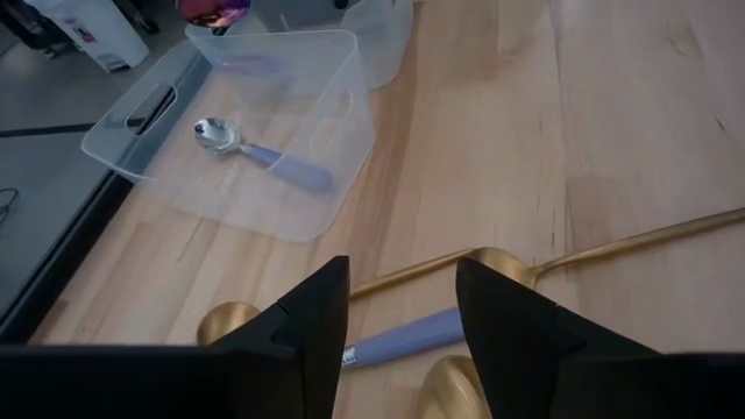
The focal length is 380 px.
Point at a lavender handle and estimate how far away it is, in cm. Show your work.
Position in the image: (433, 332)
Edges: (402, 326), (410, 354)
Apparent size = √((410 - 402)² + (354 - 326)²) = 29 px
Actual size ≈ 1.5 cm
Distance = focal length · actual size / apparent size = 380 · 1.5 / 29 = 19.7 cm
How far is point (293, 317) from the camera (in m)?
0.068
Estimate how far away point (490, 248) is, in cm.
21.5
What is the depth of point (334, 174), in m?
0.301
